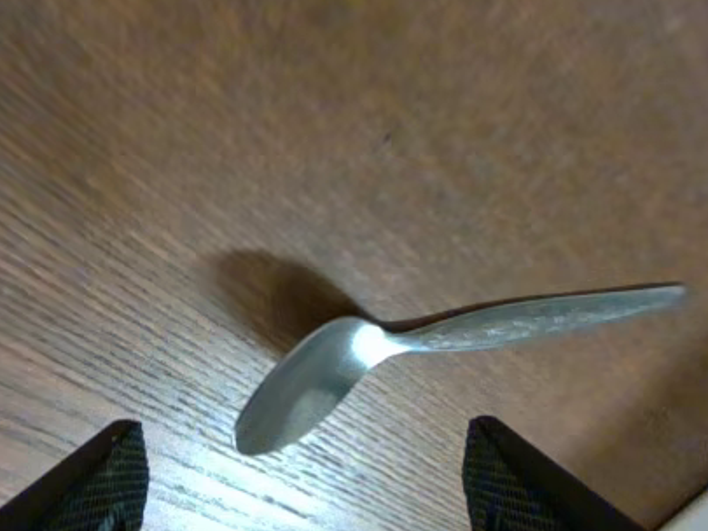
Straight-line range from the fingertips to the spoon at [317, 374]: 0.034 metres.
